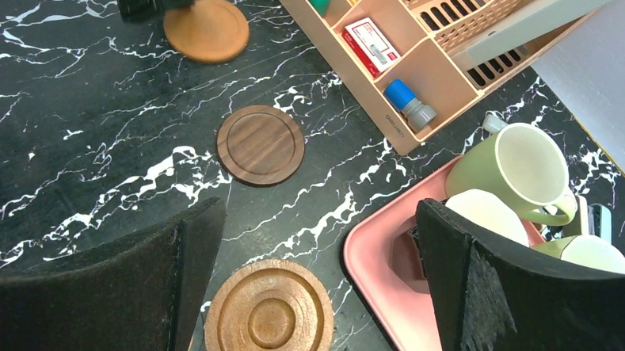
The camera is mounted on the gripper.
Input: Please estimate the fingertips' distance from the ringed coaster at (270, 315).
Output: 0.196 meters
Input: Please estimate the fingertips' distance from the olive green cup at (519, 165).
Output: 0.273 meters
Input: Please estimate the fingertips' distance from the pink tray at (381, 265).
Output: 0.220 meters
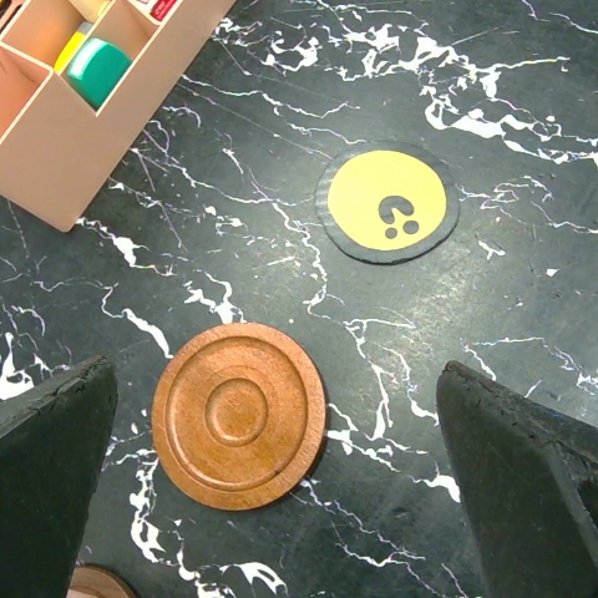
Input: Please estimate the fingertips' distance from the orange desk organizer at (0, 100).
Output: 0.338 meters
Input: Please estimate the fingertips' distance from the ringed wooden coaster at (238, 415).
Output: 0.180 meters
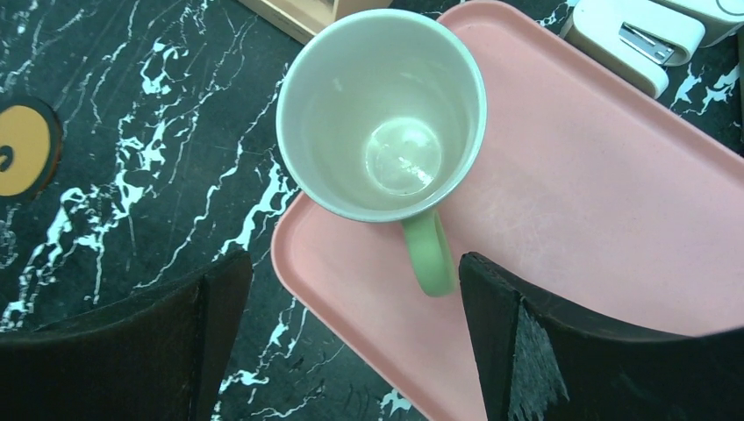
Input: Please estimate the fingertips' distance from the pink tray at (579, 176).
Output: 0.154 meters
Input: Please estimate the fingertips' distance from the white stapler at (637, 40).
Output: 0.194 meters
